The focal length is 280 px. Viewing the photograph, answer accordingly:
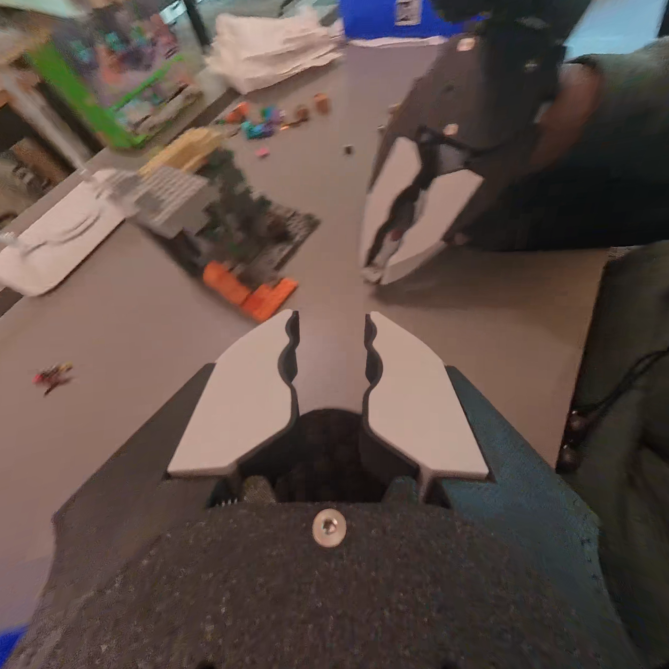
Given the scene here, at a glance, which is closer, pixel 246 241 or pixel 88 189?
pixel 246 241

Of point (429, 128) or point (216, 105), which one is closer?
point (429, 128)

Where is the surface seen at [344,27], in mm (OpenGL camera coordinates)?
(18, 571, -522)

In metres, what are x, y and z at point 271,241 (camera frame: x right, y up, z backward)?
(-0.067, 0.099, -0.299)

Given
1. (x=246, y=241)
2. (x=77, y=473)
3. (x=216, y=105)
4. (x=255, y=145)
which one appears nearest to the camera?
(x=77, y=473)

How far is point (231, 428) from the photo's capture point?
0.071m

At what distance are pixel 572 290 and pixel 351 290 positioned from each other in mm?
170

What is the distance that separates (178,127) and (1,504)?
568mm

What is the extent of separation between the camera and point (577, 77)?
0.553ft

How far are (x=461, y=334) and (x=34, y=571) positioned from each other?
1.142 feet

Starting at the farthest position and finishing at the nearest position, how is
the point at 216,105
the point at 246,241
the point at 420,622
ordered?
the point at 216,105 → the point at 246,241 → the point at 420,622

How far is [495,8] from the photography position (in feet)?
0.358

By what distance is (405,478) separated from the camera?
0.197ft

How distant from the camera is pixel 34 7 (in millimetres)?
277

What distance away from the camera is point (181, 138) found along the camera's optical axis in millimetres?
245

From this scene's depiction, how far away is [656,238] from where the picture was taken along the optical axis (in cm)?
20.8

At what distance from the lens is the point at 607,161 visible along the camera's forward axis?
0.190 metres

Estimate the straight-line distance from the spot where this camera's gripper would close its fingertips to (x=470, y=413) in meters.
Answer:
0.083

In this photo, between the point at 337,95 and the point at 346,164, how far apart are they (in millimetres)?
180

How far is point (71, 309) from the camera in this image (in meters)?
0.320

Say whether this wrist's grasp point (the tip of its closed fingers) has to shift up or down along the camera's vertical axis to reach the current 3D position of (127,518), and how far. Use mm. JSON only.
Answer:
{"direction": "down", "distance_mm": 44}

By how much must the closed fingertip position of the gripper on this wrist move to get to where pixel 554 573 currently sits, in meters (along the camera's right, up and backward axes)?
(0.038, -0.050, 0.096)

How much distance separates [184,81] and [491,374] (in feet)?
2.273

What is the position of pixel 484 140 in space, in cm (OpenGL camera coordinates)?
(8.7, 11.2, -16.2)

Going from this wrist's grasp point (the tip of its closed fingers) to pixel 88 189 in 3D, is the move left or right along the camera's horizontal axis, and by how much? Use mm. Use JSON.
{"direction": "left", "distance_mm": 382}

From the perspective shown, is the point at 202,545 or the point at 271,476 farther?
the point at 271,476
